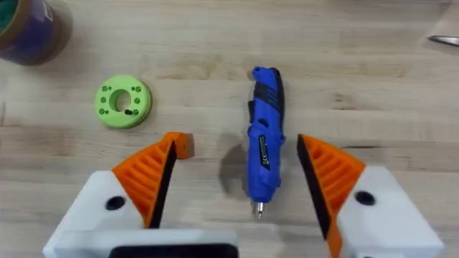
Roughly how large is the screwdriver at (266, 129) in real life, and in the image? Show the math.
Real size ≈ 19.8 cm
Edge pixels: (266, 68), (266, 203)
Apparent size = 203 - 68 = 135 px
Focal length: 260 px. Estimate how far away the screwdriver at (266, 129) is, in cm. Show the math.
Distance from the camera = focal length × real size / apparent size = 260 × 19.8 / 135 = 38.1 cm
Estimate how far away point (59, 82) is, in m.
0.46
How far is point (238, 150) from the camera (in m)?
0.42
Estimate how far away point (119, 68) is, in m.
0.45
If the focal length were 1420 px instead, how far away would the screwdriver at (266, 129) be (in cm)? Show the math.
Distance from the camera = focal length × real size / apparent size = 1420 × 19.8 / 135 = 208.3 cm
